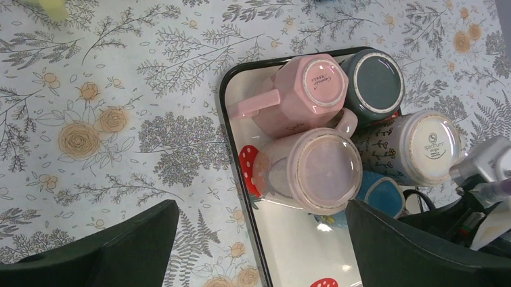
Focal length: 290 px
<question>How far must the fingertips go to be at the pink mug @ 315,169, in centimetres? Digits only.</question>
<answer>13.5</answer>
